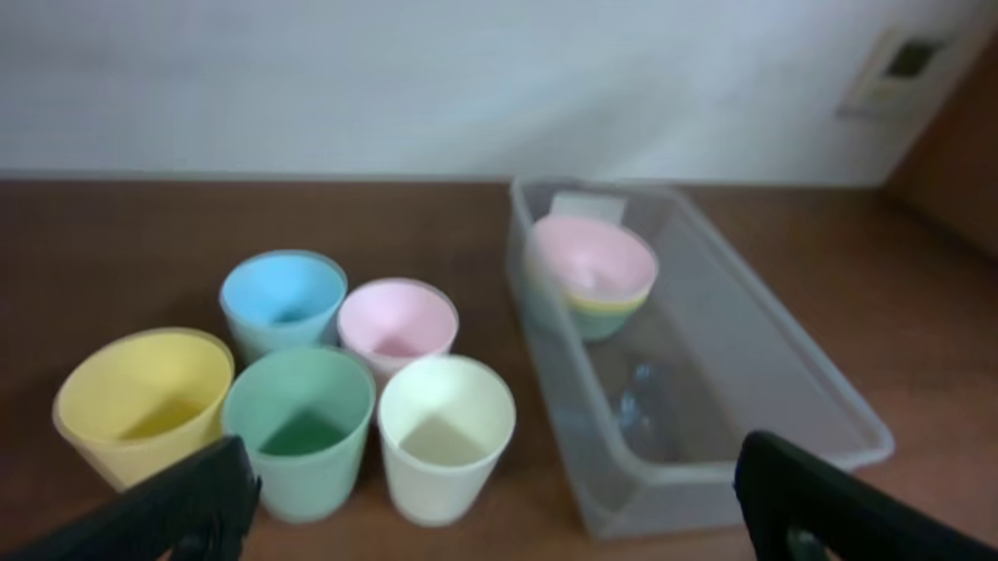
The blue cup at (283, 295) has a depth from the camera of 14.5 inches.
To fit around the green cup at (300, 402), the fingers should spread 2.9 inches.
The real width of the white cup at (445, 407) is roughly 2.8 inches.
